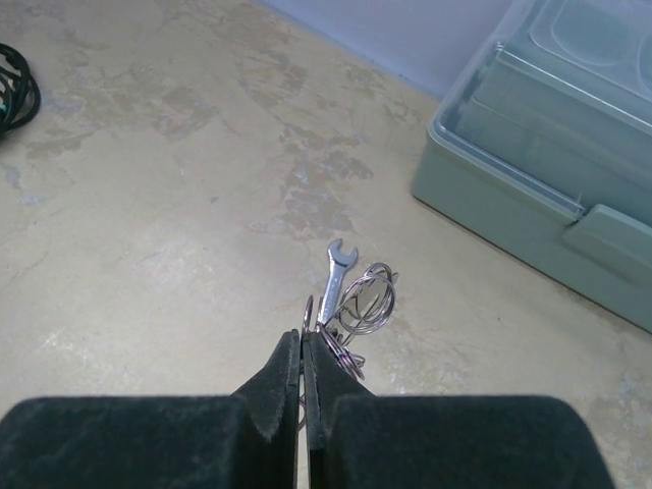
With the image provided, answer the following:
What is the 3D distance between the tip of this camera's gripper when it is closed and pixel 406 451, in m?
0.118

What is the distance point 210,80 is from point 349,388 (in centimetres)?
57.8

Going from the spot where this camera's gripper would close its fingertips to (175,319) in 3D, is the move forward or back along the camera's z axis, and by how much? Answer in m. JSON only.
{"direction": "forward", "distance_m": 0.269}

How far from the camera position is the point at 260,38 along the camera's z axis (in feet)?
2.127

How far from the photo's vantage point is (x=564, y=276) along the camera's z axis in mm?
498

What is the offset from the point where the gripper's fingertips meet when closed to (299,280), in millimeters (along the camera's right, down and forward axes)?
(-21, 10, 313)

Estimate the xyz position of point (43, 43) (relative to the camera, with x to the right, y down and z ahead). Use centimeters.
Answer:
(-37.5, -26.7, 56.9)

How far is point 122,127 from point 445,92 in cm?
44.5

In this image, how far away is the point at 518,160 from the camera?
0.433 m

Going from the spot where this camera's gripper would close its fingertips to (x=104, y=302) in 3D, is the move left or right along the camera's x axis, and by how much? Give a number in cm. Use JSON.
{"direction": "left", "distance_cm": 20.4}

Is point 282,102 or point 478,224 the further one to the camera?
point 282,102

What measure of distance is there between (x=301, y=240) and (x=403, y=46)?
0.352 metres

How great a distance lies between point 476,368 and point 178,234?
33.5 centimetres

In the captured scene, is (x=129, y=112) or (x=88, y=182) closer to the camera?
(x=88, y=182)

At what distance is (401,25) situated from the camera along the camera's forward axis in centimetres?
62.6

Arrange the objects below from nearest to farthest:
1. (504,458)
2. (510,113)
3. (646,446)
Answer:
(504,458)
(510,113)
(646,446)

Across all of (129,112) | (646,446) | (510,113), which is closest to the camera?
(510,113)

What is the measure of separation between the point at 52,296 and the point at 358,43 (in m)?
0.537

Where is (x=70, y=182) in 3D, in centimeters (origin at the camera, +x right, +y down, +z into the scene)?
(-27.9, -6.7, 47.1)

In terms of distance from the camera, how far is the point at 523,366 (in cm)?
45.7

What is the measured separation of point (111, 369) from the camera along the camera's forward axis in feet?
1.260

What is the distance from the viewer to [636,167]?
382mm

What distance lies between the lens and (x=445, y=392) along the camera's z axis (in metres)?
0.429

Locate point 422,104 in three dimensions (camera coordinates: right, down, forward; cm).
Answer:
(13.6, -19.8, 63.4)

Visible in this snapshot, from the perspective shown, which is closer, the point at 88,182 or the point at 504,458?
the point at 504,458

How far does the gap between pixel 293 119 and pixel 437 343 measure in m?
0.329

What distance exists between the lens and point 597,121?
37.4 centimetres
